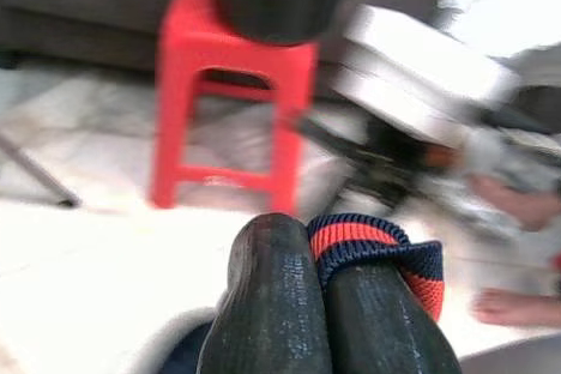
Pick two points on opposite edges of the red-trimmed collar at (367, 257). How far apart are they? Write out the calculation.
Physical size ≈ 2.4 cm
Endpoints: (309, 240), (442, 279)
Size in the image = sqrt((442 - 309)^2 + (279 - 240)^2) = 139 px
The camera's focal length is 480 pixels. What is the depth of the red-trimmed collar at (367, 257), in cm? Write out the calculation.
Distance = focal length * physical size / size in the image = 480 * 2.4 / 139 = 8.3 cm
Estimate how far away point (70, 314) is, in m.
0.897
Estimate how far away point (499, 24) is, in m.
0.234
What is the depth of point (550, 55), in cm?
24.4
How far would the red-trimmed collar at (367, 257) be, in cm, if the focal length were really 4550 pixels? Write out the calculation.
Distance = focal length * physical size / size in the image = 4550 * 2.4 / 139 = 78.6 cm
